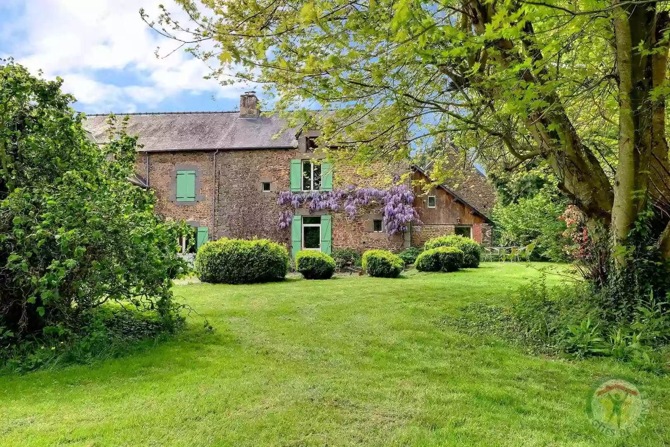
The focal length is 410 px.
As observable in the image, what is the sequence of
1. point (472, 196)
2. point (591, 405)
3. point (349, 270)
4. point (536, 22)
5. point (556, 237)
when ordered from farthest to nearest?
point (472, 196), point (349, 270), point (556, 237), point (536, 22), point (591, 405)

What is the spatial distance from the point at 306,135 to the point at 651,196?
12.3m

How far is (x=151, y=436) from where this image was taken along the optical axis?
249 cm

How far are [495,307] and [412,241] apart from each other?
948 cm

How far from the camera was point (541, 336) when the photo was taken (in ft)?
15.7

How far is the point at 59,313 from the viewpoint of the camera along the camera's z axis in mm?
4379

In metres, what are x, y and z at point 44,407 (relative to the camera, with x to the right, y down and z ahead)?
(-2.08, 1.32, 2.94)

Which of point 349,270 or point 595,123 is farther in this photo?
point 349,270

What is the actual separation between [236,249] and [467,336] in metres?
6.75

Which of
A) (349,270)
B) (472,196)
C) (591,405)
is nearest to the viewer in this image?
(591,405)

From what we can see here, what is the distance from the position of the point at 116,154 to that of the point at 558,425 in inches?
237

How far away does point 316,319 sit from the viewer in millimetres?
5836

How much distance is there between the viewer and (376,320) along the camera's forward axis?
5734 millimetres

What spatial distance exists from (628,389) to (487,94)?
382 cm

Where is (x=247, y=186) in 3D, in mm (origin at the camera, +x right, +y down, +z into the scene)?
(-3406, -1448, 16016)

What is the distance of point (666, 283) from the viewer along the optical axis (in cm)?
474

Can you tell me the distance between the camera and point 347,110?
5.44 m

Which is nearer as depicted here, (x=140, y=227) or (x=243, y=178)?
(x=140, y=227)

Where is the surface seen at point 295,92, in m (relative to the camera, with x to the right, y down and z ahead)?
(-0.47, -1.57, 4.88)

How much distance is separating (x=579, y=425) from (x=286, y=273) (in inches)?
390

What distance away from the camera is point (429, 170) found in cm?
1517

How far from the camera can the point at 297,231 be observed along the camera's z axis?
15859 millimetres
